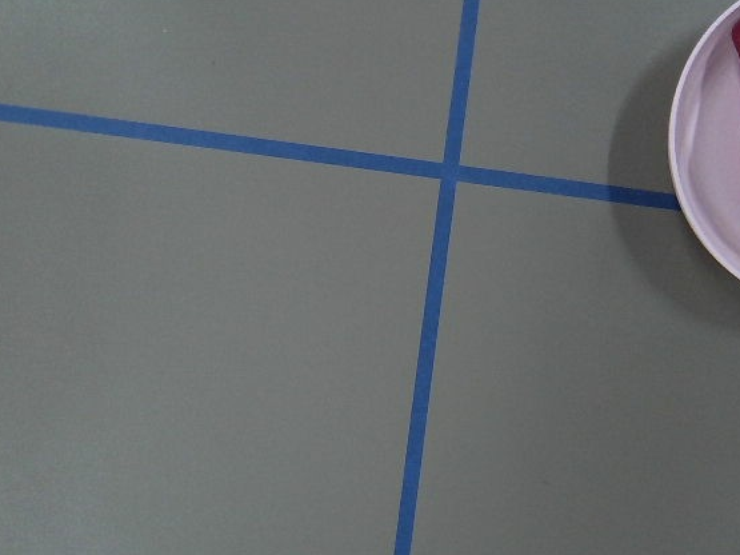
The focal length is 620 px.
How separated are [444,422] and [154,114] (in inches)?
10.18

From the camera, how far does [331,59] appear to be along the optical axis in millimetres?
382

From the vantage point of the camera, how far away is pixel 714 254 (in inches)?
14.03

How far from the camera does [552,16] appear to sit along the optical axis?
386mm

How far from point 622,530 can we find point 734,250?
0.19 meters

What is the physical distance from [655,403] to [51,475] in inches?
14.73

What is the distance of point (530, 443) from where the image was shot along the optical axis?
381mm

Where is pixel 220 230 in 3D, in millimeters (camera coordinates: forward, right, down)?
(379, -91, -29)

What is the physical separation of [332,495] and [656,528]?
20.4 cm

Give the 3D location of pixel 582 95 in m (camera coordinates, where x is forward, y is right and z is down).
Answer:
(0.385, 0.131, -0.113)

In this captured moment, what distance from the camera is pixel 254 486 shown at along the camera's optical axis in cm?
37.6

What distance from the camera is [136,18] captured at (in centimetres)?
38.0

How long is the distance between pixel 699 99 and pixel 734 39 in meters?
0.04

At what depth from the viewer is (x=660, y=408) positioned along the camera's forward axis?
1.258 ft

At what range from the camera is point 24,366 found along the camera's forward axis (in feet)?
1.23

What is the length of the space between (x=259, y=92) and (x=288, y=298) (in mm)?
126

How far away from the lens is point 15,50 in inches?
14.87

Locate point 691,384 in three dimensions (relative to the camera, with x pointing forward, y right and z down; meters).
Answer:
(0.384, 0.201, 0.067)
